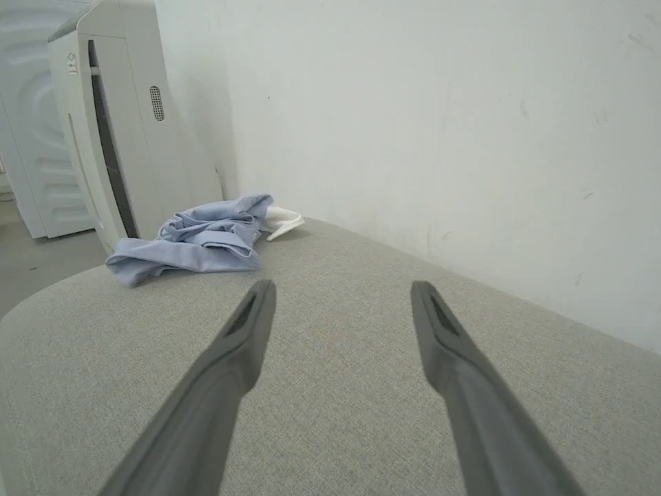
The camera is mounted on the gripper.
Of the two, point column 368, row 466 and point column 531, row 204, which one is farther back? Tell me briefly. point column 531, row 204
In this picture, how far from the camera is point column 441, row 58? Tell me briefly. Close to 57.1 centimeters.
Depth check: which is nearer the camera, point column 8, row 38 or point column 458, row 31? Tell me briefly. Point column 458, row 31 is nearer the lens.
Which one's further back, point column 502, row 242 or point column 252, row 411? Tell me briefly. Point column 502, row 242, it's more distant.
How far is point column 252, row 411 located from point column 8, row 38? Tell me briefly. Close to 167.2 centimeters.
what's the real distance point column 458, row 31 to point column 531, row 204
Tell me briefly. I get 29.5 centimeters.
